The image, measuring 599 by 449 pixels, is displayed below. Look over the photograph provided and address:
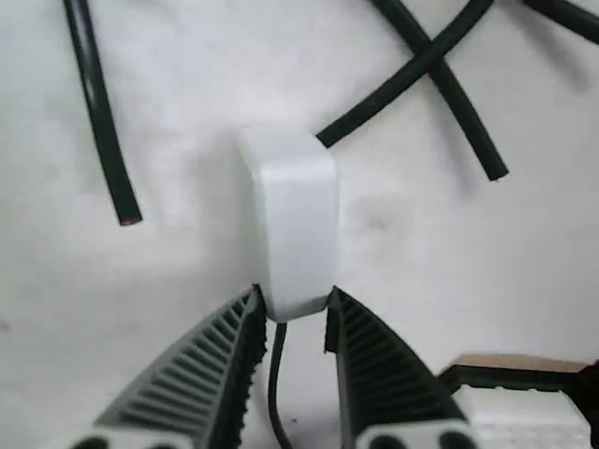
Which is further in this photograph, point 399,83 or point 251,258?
point 251,258

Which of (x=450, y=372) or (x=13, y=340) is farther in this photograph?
(x=450, y=372)

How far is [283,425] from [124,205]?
0.124 m

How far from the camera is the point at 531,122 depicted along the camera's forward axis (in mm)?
122

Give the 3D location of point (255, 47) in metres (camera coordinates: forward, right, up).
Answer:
(0.107, -0.012, 0.045)

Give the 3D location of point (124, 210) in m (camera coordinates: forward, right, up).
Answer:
(0.103, -0.042, 0.004)

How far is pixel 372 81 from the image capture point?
0.113 m

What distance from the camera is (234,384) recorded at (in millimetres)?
90

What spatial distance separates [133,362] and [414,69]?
13.7cm

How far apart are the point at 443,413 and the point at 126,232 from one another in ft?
0.330

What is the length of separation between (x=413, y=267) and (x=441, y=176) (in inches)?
1.33

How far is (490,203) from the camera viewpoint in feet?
0.439

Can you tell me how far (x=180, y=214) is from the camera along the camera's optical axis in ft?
0.422

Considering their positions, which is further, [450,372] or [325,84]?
[450,372]

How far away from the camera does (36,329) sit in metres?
0.147

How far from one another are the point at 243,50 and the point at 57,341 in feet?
0.392

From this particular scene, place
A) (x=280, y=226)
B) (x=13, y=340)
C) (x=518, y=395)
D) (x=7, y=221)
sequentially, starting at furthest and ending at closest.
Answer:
(x=518, y=395) > (x=13, y=340) > (x=7, y=221) > (x=280, y=226)

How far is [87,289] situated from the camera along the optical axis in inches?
5.51

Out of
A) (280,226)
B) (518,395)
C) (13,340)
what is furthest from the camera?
(518,395)

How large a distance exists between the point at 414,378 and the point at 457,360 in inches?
3.49

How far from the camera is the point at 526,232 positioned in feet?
0.459

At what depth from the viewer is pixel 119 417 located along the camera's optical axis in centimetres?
8.0

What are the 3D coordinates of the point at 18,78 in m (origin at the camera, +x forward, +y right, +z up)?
(0.107, -0.072, 0.037)
